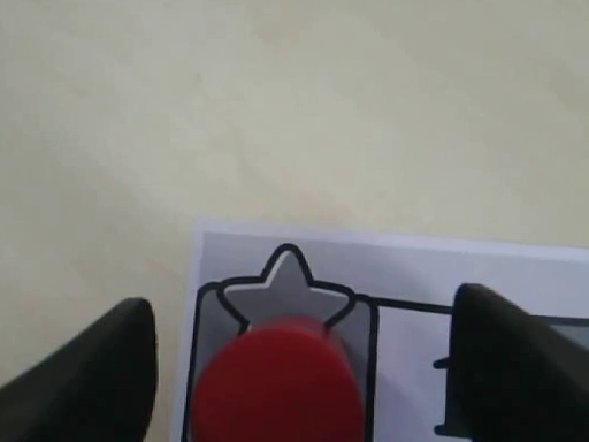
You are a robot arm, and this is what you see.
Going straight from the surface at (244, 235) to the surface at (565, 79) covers 4 inches.
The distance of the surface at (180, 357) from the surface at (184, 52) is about 4 inches.
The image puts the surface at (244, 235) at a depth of 7 inches.
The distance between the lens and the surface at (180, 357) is 7 inches.
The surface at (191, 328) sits 7 inches from the camera.
